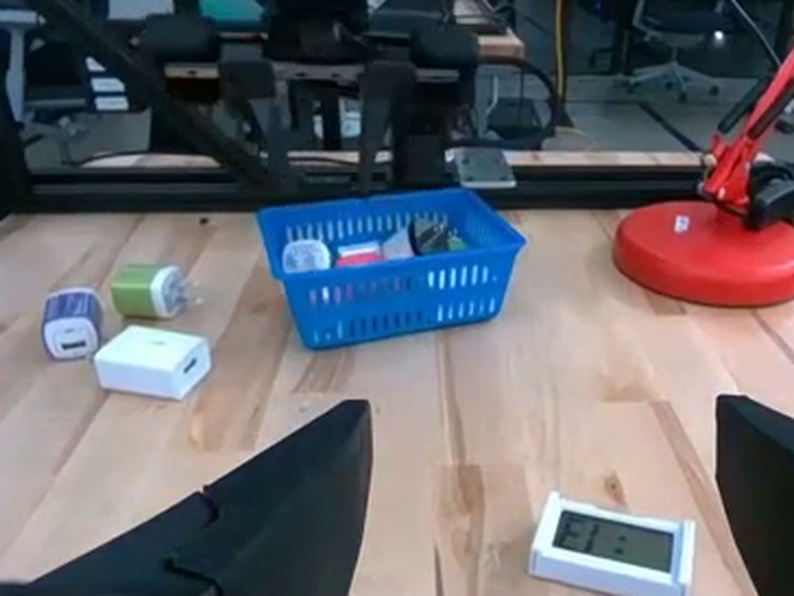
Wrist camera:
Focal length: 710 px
1. From this camera angle, which side of the small digital clock near column 618, row 553 should you search to find the white block near column 153, row 363: right or left?
left
2. If I drag the small digital clock near column 618, row 553 straight away from the white block near column 153, row 363, which way does it move in the image, right or left?
right
3. If pixels are streamed from the bottom row upward, does the white block near column 153, row 363 arrive after the small digital clock near column 618, row 553?
yes
